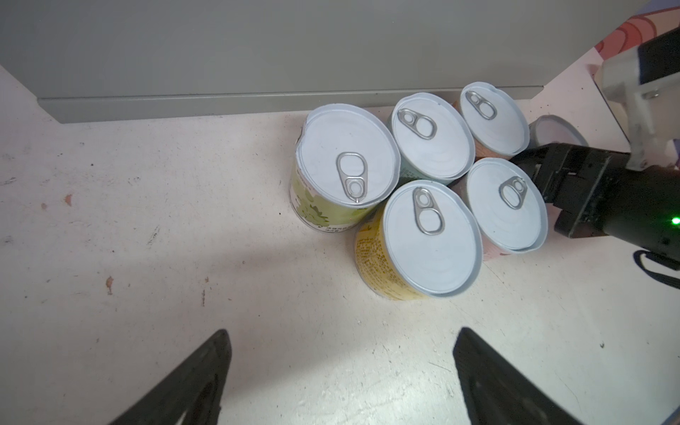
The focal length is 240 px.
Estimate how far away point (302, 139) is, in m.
0.155
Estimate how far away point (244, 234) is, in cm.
18.5
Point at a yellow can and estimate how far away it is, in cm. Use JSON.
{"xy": [419, 238], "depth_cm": 15.6}
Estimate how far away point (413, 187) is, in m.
0.168
